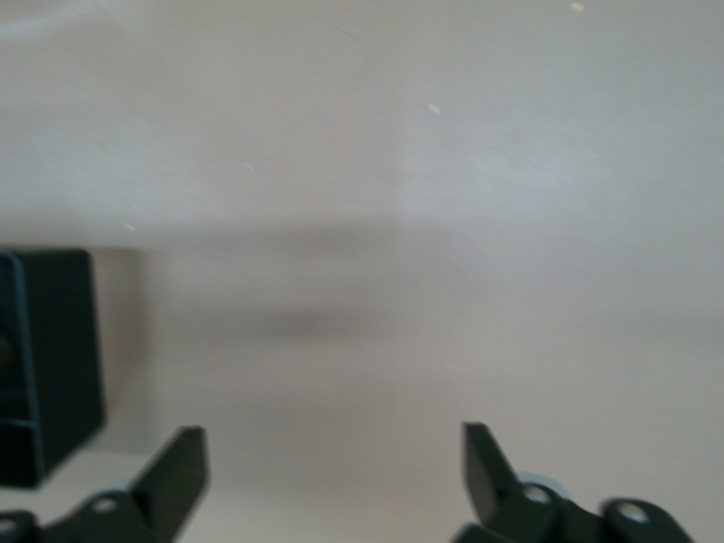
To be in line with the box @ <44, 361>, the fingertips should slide 299 mm to the left.
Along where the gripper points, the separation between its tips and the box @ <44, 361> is 257 mm.
